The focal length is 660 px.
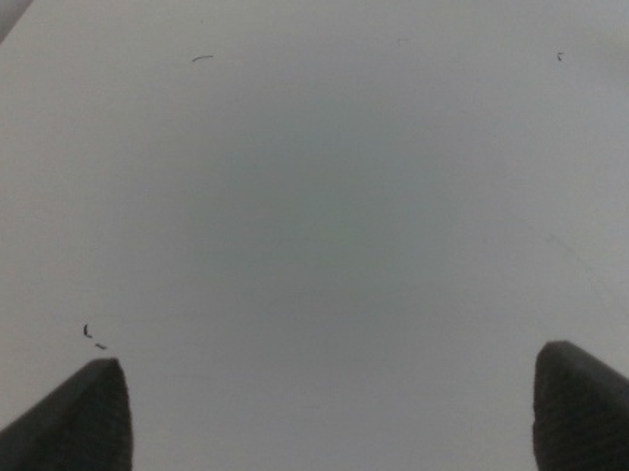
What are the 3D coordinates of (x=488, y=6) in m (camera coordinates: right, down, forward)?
(0.142, -0.187, 0.542)

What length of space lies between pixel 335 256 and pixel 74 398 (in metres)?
0.220

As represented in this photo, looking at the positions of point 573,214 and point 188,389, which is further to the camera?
point 573,214

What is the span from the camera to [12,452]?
8.4 cm

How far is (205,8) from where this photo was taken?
53.2 cm

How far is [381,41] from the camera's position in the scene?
1.608 feet

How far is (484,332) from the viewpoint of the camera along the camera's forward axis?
279 mm

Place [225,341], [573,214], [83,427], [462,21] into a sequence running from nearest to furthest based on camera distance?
[83,427]
[225,341]
[573,214]
[462,21]

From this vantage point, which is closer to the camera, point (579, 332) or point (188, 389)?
point (188, 389)

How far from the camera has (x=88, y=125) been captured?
0.397 meters

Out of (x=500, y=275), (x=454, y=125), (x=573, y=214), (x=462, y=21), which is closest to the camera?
(x=500, y=275)

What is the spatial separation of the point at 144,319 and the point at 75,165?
0.416 feet

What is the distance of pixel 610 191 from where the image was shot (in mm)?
352

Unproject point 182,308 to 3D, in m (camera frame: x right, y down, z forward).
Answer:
(-0.057, 0.032, 0.287)

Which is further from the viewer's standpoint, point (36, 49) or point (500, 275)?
point (36, 49)

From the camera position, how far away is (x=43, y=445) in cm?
8.7

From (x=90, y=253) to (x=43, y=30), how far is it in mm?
263

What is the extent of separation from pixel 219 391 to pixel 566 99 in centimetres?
30.1

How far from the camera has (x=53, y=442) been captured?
0.089 m

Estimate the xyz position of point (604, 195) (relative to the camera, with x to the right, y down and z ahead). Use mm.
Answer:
(153, -21, 350)

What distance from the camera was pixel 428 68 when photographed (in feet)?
1.502

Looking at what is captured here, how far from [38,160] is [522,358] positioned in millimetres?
273

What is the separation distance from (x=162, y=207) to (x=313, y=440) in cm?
15.4
